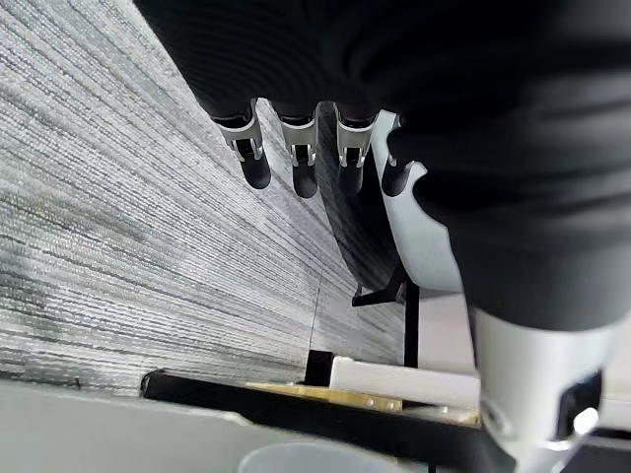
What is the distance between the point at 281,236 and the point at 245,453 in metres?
0.590

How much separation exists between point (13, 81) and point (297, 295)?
1.928 feet

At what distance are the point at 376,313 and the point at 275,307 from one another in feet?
2.141

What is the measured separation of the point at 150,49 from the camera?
448 mm

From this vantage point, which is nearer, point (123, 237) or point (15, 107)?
point (15, 107)

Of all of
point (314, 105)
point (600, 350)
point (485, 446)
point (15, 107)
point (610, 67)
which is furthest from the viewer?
point (15, 107)

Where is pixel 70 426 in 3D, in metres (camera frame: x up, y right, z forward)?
(-0.070, -0.103, 0.126)

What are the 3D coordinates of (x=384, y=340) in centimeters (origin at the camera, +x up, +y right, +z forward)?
(-36.6, 26.1, 130.9)

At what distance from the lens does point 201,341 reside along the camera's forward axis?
20.05 inches

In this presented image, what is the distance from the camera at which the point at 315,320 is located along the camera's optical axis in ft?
2.715

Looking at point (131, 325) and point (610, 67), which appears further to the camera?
point (131, 325)

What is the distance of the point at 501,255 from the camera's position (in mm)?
59

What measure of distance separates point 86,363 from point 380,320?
1.055m

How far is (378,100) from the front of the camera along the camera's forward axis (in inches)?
2.50

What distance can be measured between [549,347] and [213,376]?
1.819ft

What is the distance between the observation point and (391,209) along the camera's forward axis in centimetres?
75.8

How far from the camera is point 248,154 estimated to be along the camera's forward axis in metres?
0.154

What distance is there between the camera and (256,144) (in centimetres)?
15.1

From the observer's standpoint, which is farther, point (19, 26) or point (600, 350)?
point (19, 26)

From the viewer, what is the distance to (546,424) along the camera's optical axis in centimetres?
7.0

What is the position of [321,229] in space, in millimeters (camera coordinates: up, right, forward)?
(72, -1, 876)

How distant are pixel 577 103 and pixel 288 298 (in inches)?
27.78

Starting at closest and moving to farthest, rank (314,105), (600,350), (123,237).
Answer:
(600,350) < (314,105) < (123,237)
